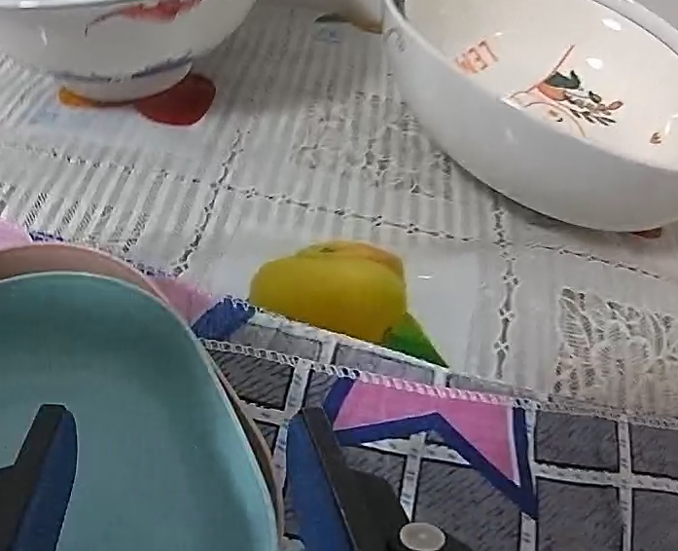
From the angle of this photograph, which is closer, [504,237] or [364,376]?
[364,376]

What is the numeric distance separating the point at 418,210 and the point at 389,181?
0.78 inches

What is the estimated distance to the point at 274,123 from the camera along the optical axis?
11.18 inches

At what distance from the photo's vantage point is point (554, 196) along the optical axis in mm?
232

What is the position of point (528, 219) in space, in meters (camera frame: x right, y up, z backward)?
(0.090, 0.025, -0.270)

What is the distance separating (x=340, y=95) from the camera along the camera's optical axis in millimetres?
310

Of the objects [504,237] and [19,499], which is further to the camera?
[504,237]

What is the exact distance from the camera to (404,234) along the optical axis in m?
0.250

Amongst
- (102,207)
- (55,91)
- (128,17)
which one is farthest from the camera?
(55,91)

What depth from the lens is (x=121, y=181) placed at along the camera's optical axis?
0.245m

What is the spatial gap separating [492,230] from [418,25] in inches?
4.29

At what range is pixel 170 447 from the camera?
0.152m

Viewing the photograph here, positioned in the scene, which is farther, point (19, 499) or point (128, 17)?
point (128, 17)

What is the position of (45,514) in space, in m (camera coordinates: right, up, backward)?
(-0.045, -0.039, -0.082)

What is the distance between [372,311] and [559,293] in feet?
0.272

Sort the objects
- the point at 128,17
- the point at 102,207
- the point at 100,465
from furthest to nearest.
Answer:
the point at 102,207 > the point at 128,17 > the point at 100,465

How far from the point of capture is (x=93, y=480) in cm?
14.8

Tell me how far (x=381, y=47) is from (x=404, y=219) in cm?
14.7

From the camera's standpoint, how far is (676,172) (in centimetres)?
20.1

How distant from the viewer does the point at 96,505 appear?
14.5cm

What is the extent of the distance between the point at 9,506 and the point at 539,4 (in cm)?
36.1

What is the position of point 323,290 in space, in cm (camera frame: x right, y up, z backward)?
(-0.6, -0.5, -21.6)

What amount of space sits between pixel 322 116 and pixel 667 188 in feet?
0.550
